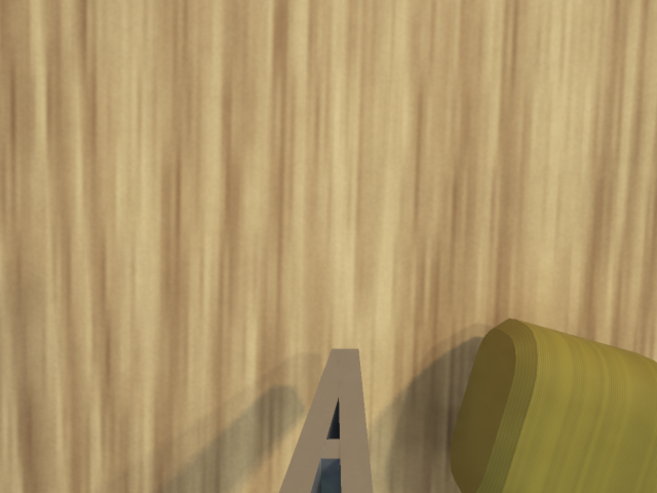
Is the charger near (555, 416) nearer than 2in to the camera or not? Answer yes or no.
Answer:
No.
Compute the depth of the surface at (351, 147) in camera coordinates. I need it in inches. Just the number.
Answer:
3.8
Tell me the distance from the viewpoint to the surface at (244, 169). I need it in inches. Just the number.
Answer:
3.8
Depth to the surface at (266, 461), please. I need it in inches. Just the number.
Answer:
4.0
Tell me the distance from the viewpoint to the surface at (565, 189). I need it in inches. Just the number.
Answer:
3.9
what's the real distance the surface at (527, 225) to the charger near (555, 416)
I need it in inches. Just the number.
Answer:
1.3
what's the real distance the surface at (266, 461) to the surface at (244, 169)
I need it in inches. Just the number.
Answer:
2.0
